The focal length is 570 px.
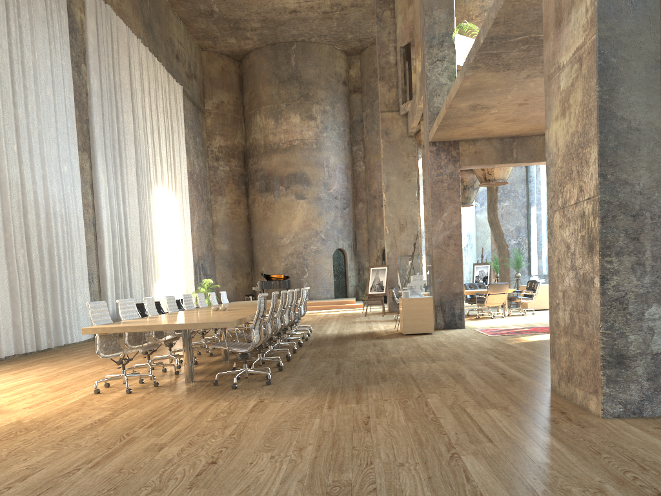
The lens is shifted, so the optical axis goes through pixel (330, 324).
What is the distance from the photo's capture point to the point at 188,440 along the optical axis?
13.7 ft

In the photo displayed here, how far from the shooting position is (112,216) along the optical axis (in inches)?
575

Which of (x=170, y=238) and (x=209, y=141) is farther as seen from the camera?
(x=209, y=141)

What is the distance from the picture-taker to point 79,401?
233 inches

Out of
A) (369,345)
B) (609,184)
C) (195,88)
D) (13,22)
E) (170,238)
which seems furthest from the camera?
(195,88)

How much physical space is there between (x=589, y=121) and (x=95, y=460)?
4.25 m

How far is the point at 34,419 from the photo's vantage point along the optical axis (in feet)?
16.9

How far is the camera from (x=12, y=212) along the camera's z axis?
10.4 m

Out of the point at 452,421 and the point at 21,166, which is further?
the point at 21,166

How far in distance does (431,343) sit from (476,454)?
6.09m

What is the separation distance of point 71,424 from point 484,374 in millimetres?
4179

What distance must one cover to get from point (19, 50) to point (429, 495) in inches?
466

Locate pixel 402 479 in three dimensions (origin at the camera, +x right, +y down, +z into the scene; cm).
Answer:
(40, 86, 314)

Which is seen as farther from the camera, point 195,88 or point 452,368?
point 195,88

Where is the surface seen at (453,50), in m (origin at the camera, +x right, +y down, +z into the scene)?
(2.48, -5.53, 11.43)

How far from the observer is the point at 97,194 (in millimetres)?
13964

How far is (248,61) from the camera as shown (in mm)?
25597

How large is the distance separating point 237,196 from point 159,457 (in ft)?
77.9

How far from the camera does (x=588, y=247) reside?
431cm

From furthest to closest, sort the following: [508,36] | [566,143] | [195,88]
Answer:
1. [195,88]
2. [508,36]
3. [566,143]

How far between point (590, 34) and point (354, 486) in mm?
3590

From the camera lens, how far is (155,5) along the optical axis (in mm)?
19199

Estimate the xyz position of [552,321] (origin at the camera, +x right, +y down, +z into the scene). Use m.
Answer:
(2.03, -0.03, 5.19)
